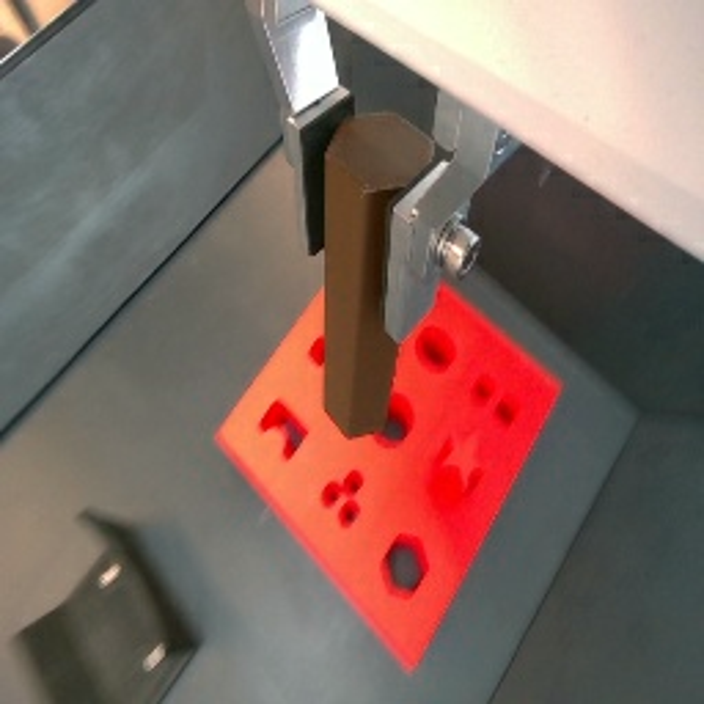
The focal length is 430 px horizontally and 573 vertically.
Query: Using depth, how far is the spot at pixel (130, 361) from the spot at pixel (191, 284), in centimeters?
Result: around 9.6 cm
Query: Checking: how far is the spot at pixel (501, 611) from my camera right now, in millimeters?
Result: around 386 mm
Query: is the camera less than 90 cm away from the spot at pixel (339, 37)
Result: yep
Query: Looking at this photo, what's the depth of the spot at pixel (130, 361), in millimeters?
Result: around 492 mm
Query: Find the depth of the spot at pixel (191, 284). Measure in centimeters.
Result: around 51.9 cm
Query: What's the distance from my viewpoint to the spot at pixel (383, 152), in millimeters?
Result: around 127 mm
